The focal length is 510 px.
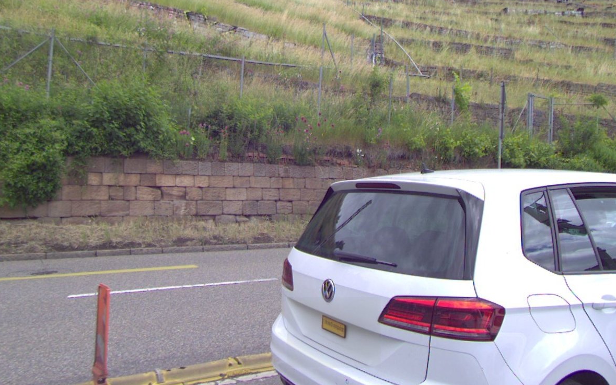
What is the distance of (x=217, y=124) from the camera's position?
39.8 feet

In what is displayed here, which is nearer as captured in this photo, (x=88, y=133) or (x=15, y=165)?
(x=15, y=165)

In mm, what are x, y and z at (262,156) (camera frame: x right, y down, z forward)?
(-1115, -827, 12280)

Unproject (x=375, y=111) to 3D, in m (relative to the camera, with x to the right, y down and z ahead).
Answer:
(2.05, -2.40, 15.98)

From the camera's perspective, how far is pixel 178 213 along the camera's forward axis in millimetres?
11037

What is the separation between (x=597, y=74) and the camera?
3028cm

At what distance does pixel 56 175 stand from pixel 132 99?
2.05 metres

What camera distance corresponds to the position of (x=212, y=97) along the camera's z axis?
14.3 metres

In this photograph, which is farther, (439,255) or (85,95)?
(85,95)

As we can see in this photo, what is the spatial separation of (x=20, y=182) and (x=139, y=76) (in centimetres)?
397

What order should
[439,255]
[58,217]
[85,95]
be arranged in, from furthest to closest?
[85,95], [58,217], [439,255]

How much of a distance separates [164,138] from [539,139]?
13123 millimetres

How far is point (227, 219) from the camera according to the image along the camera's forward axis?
11.6 metres

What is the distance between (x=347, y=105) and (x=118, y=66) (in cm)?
666

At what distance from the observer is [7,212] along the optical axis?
30.0ft

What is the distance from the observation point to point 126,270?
7.88 metres

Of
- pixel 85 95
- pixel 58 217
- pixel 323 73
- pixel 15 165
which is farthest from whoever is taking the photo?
pixel 323 73

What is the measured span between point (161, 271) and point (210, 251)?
224cm

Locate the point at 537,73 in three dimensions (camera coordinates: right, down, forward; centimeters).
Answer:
(1271, -635, 2948)

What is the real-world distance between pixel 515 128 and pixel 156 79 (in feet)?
40.4

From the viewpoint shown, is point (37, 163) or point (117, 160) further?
point (117, 160)

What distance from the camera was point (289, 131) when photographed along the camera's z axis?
13109 millimetres

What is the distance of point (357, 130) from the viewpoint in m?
14.0
